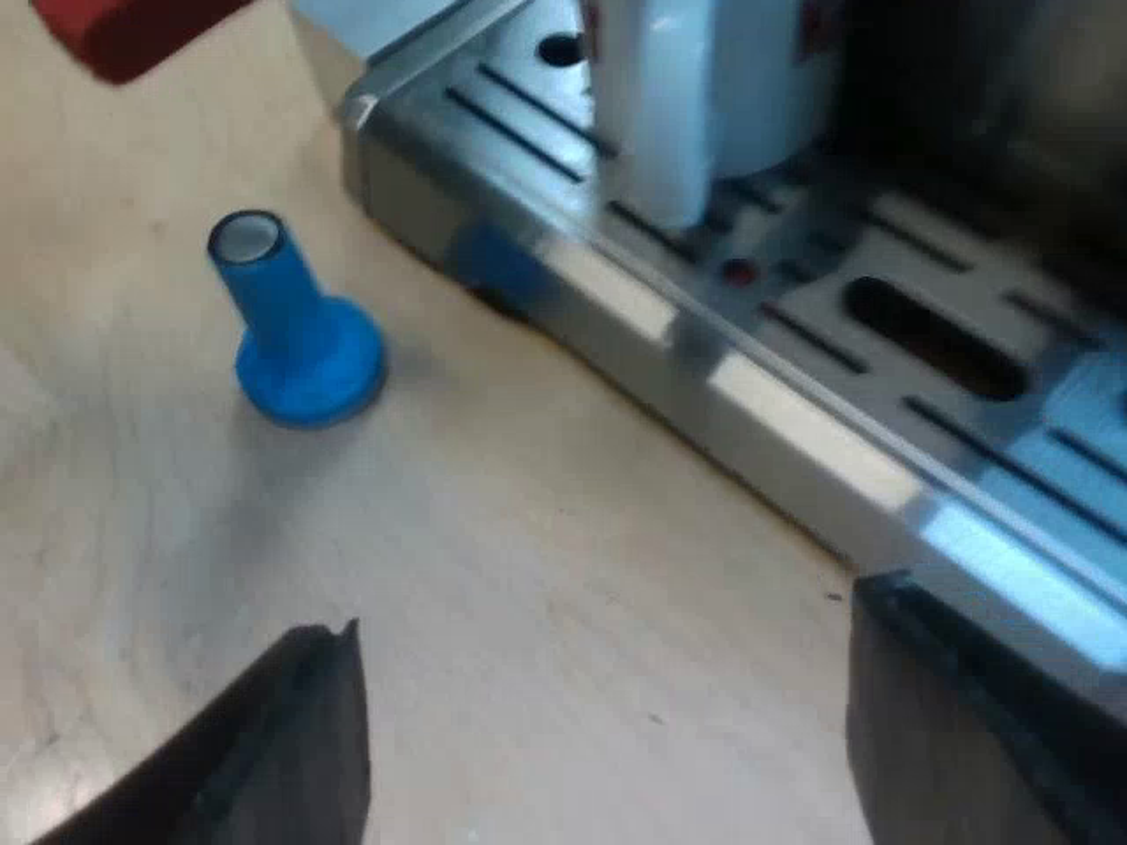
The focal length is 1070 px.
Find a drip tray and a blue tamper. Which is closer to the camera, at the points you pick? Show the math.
Drip tray: at (793, 440), depth ≈ 29.1 cm
Blue tamper: at (291, 326), depth ≈ 34.2 cm
Compare the depths: 29.1 < 34.2
Closer: drip tray
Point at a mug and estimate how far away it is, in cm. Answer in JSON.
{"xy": [696, 88], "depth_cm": 26.0}
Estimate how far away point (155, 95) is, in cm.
47.1
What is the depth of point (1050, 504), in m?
0.267
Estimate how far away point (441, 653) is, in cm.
32.1
